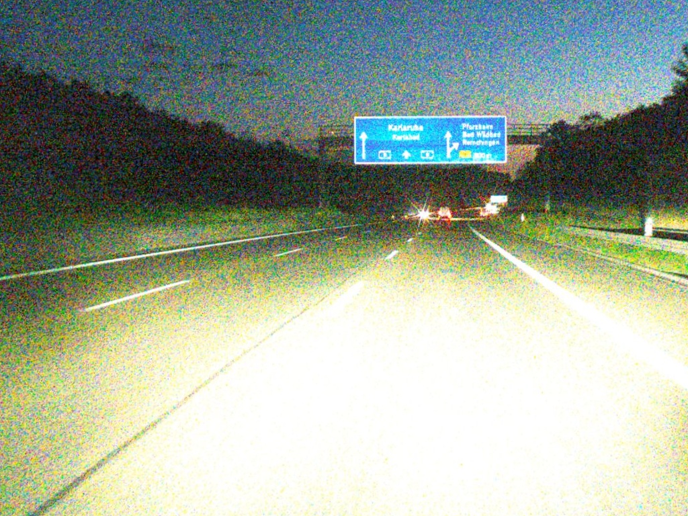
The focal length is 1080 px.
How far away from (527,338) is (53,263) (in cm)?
1792

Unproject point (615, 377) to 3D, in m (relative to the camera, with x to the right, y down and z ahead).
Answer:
(2.52, 1.06, 9.95)

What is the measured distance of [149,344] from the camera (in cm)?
1250

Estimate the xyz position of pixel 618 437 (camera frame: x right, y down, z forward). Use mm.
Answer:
(1891, 1180, 7389)

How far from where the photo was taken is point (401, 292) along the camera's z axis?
19.8 meters

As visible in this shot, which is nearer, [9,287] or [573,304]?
[573,304]

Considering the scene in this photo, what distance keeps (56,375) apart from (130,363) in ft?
2.75

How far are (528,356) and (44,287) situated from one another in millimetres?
11949

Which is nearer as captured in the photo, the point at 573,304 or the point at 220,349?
the point at 220,349

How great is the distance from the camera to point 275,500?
5842 mm

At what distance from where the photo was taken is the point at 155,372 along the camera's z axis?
33.8 feet

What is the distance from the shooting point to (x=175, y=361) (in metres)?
11.1

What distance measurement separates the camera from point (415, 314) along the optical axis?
16087mm

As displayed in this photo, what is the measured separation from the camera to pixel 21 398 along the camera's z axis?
29.7 feet

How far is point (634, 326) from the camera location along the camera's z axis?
1437cm

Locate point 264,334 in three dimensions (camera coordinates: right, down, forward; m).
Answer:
(-0.95, 0.88, 13.38)

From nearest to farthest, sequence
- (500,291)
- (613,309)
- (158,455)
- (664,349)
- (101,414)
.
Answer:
(158,455)
(101,414)
(664,349)
(613,309)
(500,291)

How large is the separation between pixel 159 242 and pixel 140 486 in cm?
3296

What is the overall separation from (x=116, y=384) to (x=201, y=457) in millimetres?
2998

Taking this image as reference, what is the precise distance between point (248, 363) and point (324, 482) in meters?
4.72

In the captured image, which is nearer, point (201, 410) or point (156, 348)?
point (201, 410)

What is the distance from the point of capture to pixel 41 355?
1163 centimetres

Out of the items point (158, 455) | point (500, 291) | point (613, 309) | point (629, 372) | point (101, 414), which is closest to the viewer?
point (158, 455)
